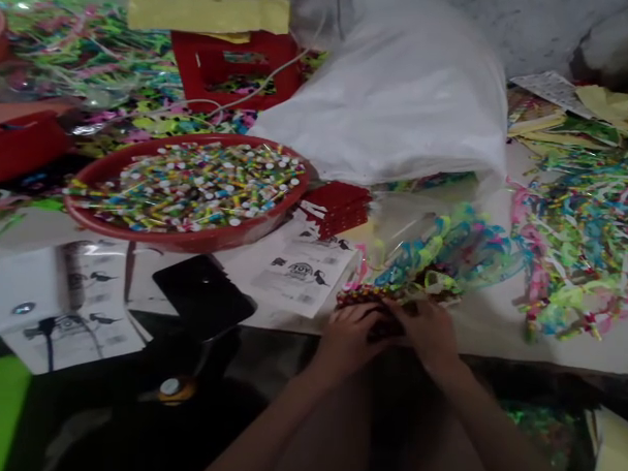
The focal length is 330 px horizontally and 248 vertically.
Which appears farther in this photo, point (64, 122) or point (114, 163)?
point (64, 122)

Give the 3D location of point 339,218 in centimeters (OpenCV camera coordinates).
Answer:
(4.6, -4.0, 56.3)

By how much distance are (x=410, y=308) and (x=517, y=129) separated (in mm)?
855

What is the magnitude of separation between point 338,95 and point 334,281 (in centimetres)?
47.8

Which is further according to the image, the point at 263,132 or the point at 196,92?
the point at 196,92

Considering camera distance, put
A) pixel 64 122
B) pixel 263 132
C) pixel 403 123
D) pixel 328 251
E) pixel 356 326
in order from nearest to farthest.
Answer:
1. pixel 356 326
2. pixel 328 251
3. pixel 403 123
4. pixel 263 132
5. pixel 64 122

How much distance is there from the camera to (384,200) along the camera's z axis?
67.2 cm

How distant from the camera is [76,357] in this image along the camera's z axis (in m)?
0.583

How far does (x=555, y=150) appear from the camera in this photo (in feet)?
2.767

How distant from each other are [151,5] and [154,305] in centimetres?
74.3

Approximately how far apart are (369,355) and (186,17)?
0.872 meters

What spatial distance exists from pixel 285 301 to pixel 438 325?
0.739ft

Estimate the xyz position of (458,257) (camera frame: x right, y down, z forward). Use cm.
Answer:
(21.9, 4.6, 47.0)

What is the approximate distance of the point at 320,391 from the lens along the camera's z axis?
0.401 meters

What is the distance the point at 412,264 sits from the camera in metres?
0.403

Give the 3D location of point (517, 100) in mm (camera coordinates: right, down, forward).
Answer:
(667, -591, 899)

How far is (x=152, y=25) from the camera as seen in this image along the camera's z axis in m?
0.648

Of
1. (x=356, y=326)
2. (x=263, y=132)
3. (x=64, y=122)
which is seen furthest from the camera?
(x=64, y=122)

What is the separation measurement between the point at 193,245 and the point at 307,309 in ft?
0.743

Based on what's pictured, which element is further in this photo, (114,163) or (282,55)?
(282,55)

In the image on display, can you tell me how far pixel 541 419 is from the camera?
698 millimetres

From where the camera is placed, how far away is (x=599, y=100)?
2.677ft

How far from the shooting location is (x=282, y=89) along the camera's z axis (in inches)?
31.70
